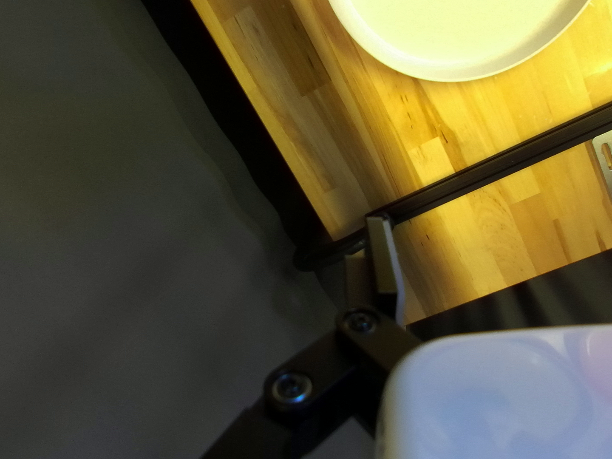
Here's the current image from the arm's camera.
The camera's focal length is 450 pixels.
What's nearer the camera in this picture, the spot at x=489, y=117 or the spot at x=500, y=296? The spot at x=489, y=117.
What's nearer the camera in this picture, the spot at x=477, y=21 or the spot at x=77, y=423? The spot at x=77, y=423.
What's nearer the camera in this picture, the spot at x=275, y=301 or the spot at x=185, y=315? The spot at x=185, y=315.
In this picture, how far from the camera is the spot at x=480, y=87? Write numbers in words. Forty-three centimetres.
